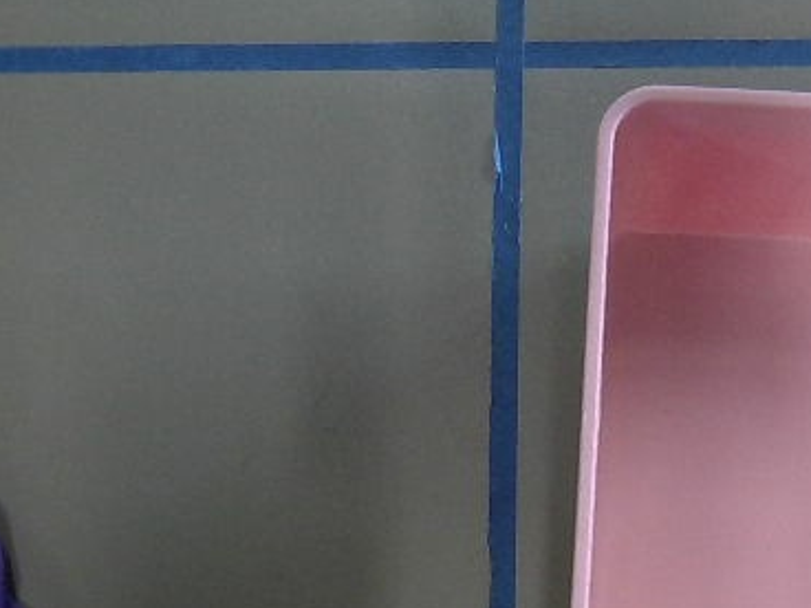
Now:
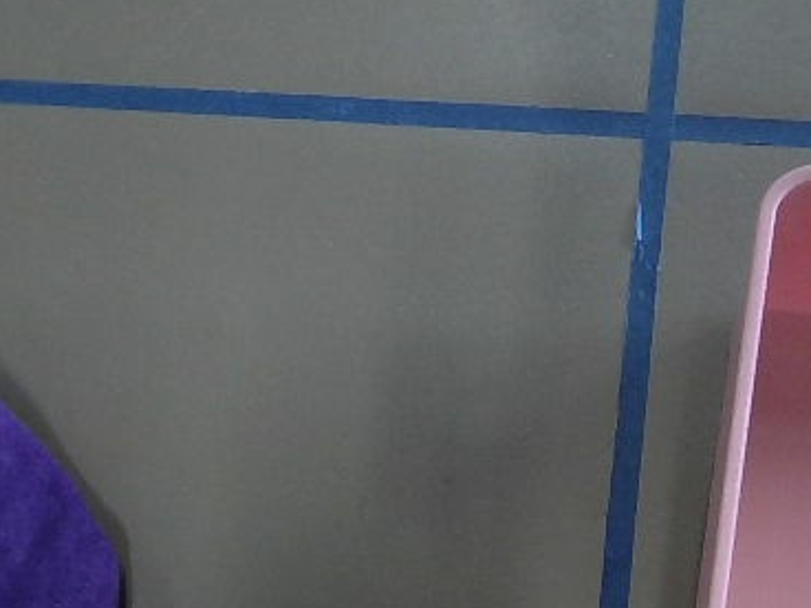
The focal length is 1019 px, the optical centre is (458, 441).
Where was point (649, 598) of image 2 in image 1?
[535, 527]
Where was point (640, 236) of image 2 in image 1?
[499, 168]
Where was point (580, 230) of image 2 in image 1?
[439, 166]
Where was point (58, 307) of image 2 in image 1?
out of view
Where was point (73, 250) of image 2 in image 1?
out of view
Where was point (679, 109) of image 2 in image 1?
[529, 36]
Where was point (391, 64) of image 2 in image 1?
[232, 8]
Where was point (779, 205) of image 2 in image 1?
[616, 129]
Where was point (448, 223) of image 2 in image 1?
[306, 169]
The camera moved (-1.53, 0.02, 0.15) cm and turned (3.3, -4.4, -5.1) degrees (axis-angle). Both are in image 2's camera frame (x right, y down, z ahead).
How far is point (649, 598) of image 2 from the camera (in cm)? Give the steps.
Match in image 1: (535, 527)
Lens distortion: small
With the camera's turn undone = (535, 527) rotated by (-3.3, 4.4, 5.1) degrees = (604, 598)
Parallax in x = 604 - 649 = -45 px
Pixels from centre = 604 - 458 = 146 px
Depth = (focal length * move right - pixels from centre * move ahead) / parallax = (1019 * (-1.53) - 146 * 0.15) / (-45) = (-1559.07 - 21.9) / (-45) = -1580.97 / (-45) = 35.1 cm
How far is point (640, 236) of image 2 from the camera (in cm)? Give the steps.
Match in image 1: (499, 168)
Lens distortion: small
With the camera's turn undone = (499, 168) rotated by (-3.3, 4.4, 5.1) degrees = (598, 236)
Parallax in x = 598 - 640 = -42 px
Pixels from centre = 598 - 458 = 140 px
Depth = (focal length * move right - pixels from centre * move ahead) / parallax = (1019 * (-1.53) - 140 * 0.15) / (-42) = (-1559.07 - 21) / (-42) = -1580.07 / (-42) = 37.6 cm
